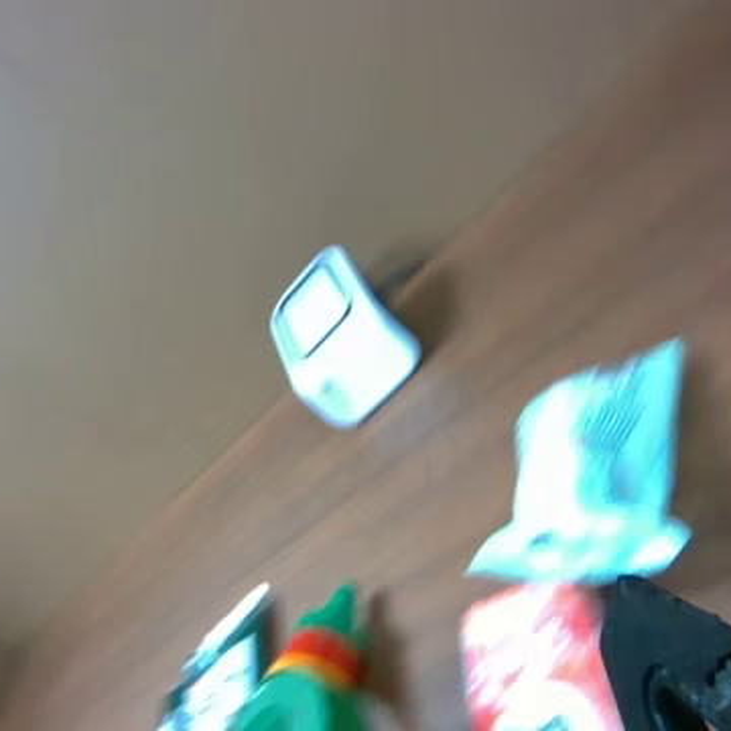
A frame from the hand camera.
<question>Of the gripper's left or right sides in the wrist camera view, which one lacks the glossy packet near [591, 530]?
Options: left | right</question>
<answer>left</answer>
<question>If you ran np.fliplr on the photo, which side would the package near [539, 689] appear on, left or right?
Options: right | left</question>
<answer>left</answer>
<question>Which direction, left or right, would you tug the package to get it farther from the middle of the image?
Options: left | right</question>
<answer>right</answer>
<question>Which half, bottom or top, does the glossy packet near [591, 530] occupy after the frame is given a three-quarter turn anticlockwise?
Options: top | bottom</question>
<answer>bottom</answer>
